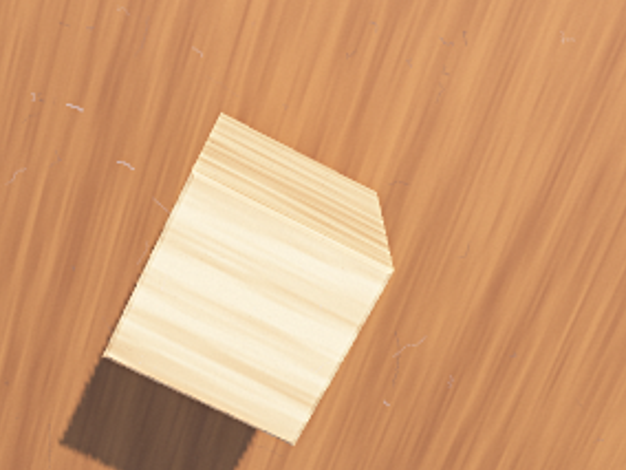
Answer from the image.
From the lens, the spot at pixel 7,354 is about 0.341 metres away.
The estimated depth of the block at 256,283 from the camera is 0.251 metres.
The spot at pixel 549,340 appears at a camera distance of 0.340 metres.
Measured from the camera, the spot at pixel 386,104 is 0.321 metres away.
Between the spot at pixel 380,287 and the spot at pixel 69,378, the one more in the foreground is the spot at pixel 380,287.
Depth comparison of the spot at pixel 179,334 and the spot at pixel 133,104: the farther is the spot at pixel 133,104.
The spot at pixel 380,287 and the block at 256,283 are 0.028 metres apart.
Straight-line distance, the spot at pixel 133,104 to the spot at pixel 179,334: 0.092 metres.
